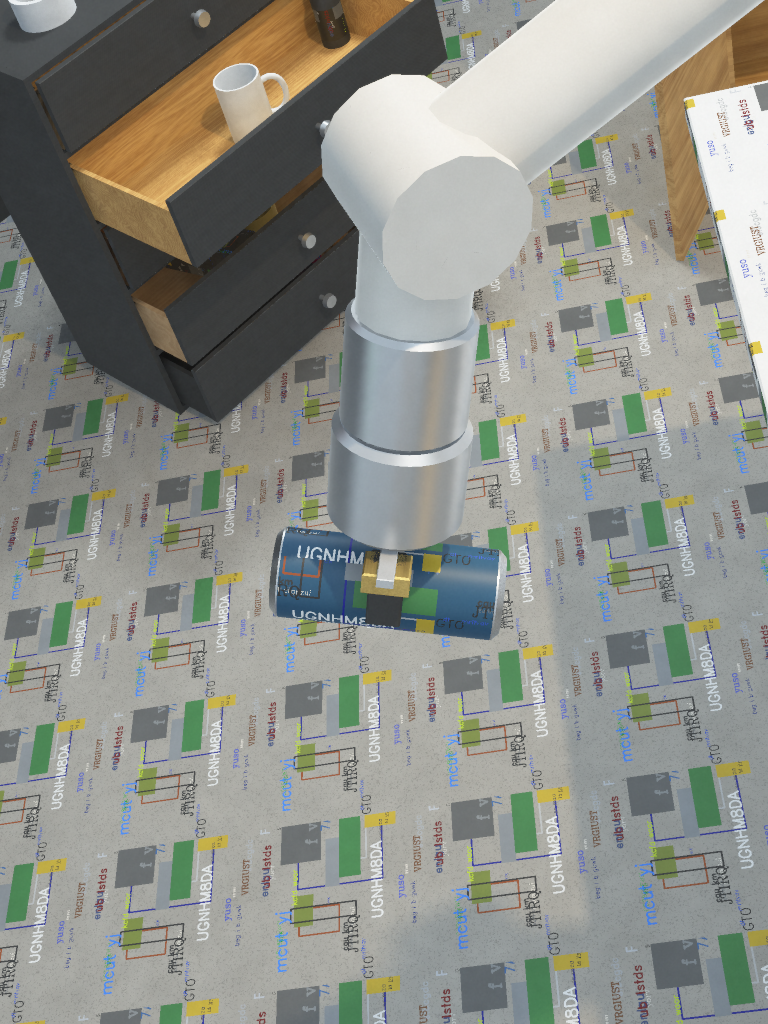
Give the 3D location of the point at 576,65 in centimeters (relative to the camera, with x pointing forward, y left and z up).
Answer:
(71.1, -8.9, 20.5)

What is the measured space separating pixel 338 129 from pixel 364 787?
5.027ft

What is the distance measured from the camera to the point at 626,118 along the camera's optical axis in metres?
3.064

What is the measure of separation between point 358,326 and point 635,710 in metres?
1.466

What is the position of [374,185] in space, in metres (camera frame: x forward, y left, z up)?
(0.723, 0.004, 0.153)

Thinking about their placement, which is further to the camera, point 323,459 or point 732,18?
point 323,459

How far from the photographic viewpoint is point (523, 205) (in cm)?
73.4

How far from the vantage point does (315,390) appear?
2.751 m

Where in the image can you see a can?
(432, 603)

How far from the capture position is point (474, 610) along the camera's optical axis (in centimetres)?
87.7

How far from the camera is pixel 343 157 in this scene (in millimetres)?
751

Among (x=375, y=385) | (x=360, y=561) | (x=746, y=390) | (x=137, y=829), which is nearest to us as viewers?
(x=375, y=385)

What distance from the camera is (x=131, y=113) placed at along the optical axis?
249.9 cm

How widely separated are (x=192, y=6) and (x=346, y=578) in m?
1.789

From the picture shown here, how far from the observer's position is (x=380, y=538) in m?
0.838

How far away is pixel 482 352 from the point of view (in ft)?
8.903

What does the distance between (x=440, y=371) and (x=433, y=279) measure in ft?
0.188

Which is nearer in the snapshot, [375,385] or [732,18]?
[732,18]
